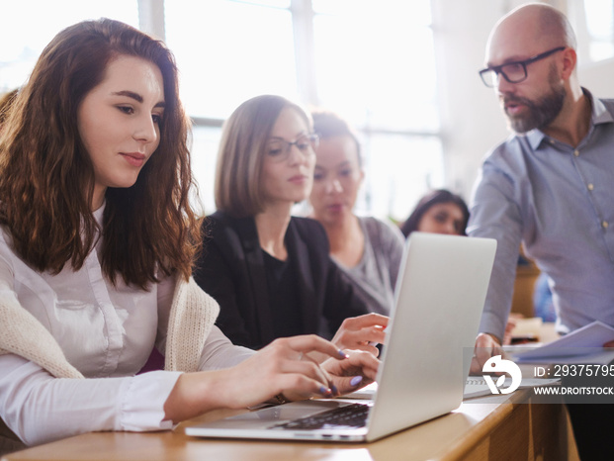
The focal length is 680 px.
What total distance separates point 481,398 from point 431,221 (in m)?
2.23

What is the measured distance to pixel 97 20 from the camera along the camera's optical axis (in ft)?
4.54

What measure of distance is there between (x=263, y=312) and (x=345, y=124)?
3.48 ft

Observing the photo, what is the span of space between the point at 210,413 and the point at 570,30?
178cm

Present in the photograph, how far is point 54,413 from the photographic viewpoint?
3.07ft

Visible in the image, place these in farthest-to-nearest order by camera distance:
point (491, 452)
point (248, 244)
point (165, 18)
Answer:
point (165, 18) → point (248, 244) → point (491, 452)

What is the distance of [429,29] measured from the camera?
6427 millimetres

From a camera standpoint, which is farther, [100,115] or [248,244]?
[248,244]

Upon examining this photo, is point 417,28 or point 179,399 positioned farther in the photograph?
point 417,28

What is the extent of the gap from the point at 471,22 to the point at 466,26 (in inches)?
2.5

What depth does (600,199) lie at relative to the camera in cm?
209

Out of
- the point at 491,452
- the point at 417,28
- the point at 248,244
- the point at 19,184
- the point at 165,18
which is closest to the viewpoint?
the point at 491,452

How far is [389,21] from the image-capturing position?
240 inches

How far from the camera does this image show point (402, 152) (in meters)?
6.10

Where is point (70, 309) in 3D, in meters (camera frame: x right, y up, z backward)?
(-0.43, -0.14, -1.23)

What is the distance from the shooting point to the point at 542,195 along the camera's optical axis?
7.06ft

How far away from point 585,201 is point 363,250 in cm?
92

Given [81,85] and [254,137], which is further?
[254,137]

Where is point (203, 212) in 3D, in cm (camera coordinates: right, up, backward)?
(-27, 5, -174)

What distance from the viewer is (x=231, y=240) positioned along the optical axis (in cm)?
205

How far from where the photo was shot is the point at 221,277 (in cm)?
198

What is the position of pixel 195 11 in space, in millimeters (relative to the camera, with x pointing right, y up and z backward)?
(-807, 1581, -4913)

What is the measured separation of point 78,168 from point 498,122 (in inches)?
202
